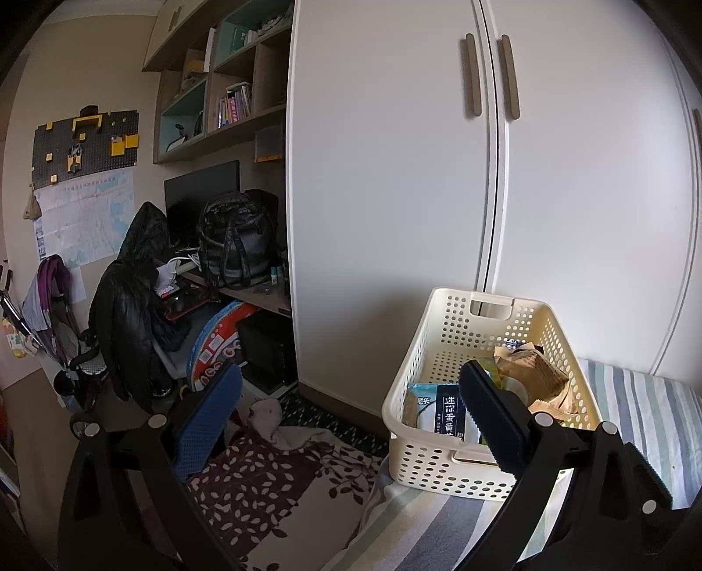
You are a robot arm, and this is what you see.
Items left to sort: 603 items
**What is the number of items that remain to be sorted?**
There are 603 items left to sort.

**Depth estimate for the black backpack located at (233,241), please. [cm] No need to be exact. Number only.**
82

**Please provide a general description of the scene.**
The photograph shows a cluttered room with a large white wardrobe, a perforated basket holding packages on striped fabric, and a patterned textile lying nearby. On the left, a desk area holds a monitor and a dark backpack beneath open shelves, with a dark jacket hanging close by. A map and a pegboard are mounted on the wall.

**Quick one: depth of the cream perforated basket located at (443,334)? [cm] No need to be exact. Number only.**
42

**Camera distance of the jacket-draped chair located at (127,307)? [cm] No need to be exact. Number only.**
70

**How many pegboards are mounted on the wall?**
One pegboard

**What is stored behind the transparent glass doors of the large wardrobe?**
The large wardrobe has opaque white doors rather than transparent glass ones, so its contents cannot be seen.

